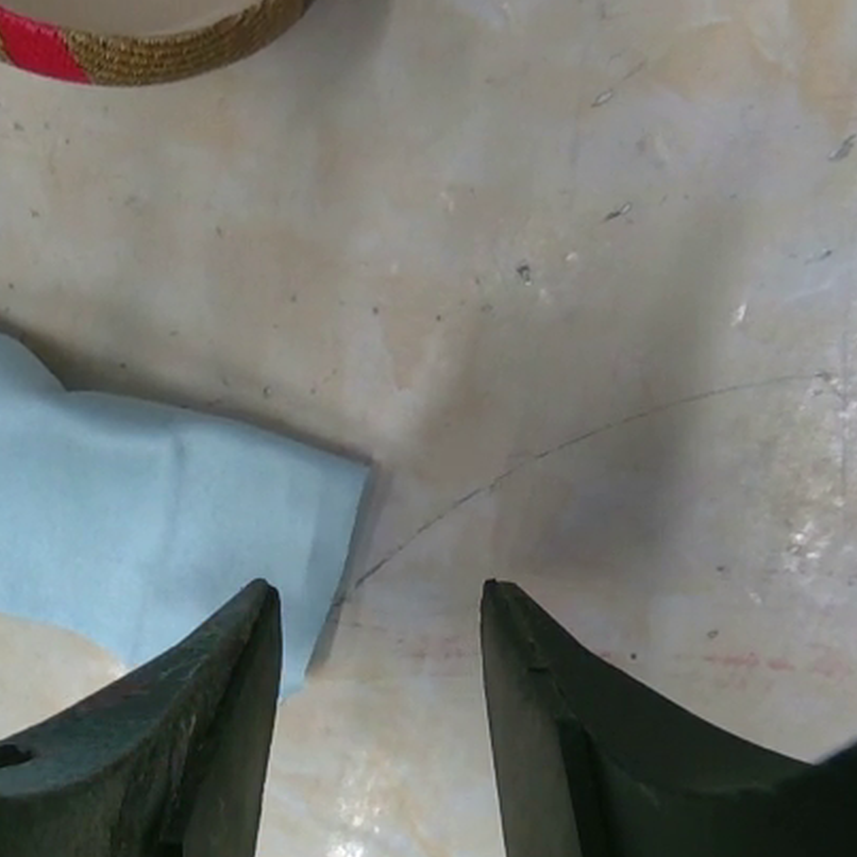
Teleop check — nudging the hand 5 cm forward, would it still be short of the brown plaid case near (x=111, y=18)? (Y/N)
N
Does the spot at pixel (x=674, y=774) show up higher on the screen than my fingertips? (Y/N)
N
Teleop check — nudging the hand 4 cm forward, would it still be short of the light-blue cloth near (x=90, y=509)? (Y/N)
N
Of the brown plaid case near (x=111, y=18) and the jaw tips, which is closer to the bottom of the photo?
The jaw tips
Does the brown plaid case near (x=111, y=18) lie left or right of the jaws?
Left
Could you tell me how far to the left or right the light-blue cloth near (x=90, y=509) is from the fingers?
Left 6.3 cm
